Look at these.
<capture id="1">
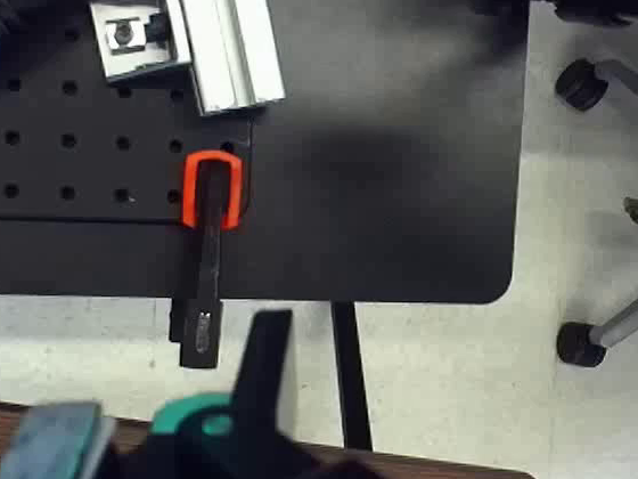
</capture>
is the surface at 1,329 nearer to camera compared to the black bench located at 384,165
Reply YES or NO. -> NO
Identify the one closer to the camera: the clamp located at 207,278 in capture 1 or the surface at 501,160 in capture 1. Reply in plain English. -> I'd say the clamp located at 207,278 in capture 1.
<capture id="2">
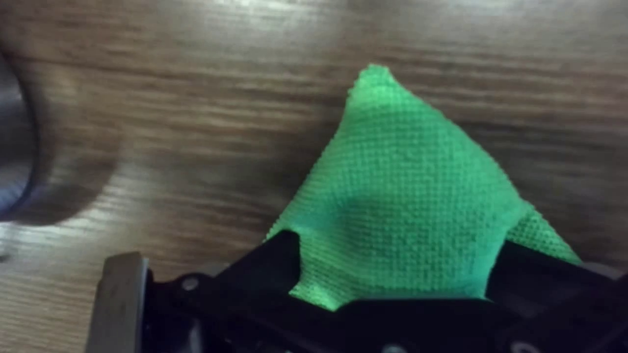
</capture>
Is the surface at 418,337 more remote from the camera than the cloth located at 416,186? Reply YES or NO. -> NO
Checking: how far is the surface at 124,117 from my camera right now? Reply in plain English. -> Looks like 13.1 centimetres.
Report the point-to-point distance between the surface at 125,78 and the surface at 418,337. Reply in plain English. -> Just about 12.4 centimetres.
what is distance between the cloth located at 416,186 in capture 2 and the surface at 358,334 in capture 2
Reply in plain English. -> Roughly 5.1 centimetres.
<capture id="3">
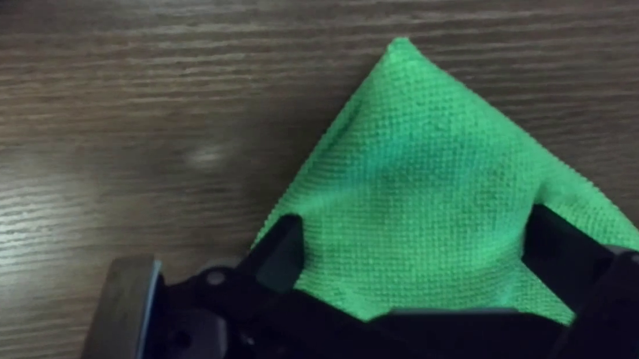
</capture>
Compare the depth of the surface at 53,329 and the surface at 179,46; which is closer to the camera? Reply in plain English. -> That would be the surface at 179,46.
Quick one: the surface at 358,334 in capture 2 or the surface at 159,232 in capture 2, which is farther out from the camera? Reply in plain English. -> That would be the surface at 159,232 in capture 2.
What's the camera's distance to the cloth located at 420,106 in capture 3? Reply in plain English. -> 12.8 centimetres from the camera.
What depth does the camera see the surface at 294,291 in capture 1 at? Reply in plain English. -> Looks like 44.8 centimetres.
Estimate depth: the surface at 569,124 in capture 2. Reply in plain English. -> Approximately 11.7 centimetres.
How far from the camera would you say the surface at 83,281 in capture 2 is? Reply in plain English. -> I'd estimate 15.1 centimetres.
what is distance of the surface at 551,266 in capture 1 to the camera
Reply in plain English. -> It's about 119.3 centimetres away.
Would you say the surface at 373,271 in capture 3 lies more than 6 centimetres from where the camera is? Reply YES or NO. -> YES
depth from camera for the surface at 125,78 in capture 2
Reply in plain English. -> Its depth is about 12.7 centimetres.
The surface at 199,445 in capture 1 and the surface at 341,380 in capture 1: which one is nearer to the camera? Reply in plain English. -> the surface at 199,445 in capture 1
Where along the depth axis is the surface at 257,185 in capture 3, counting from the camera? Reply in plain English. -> Depth: 14.5 centimetres.
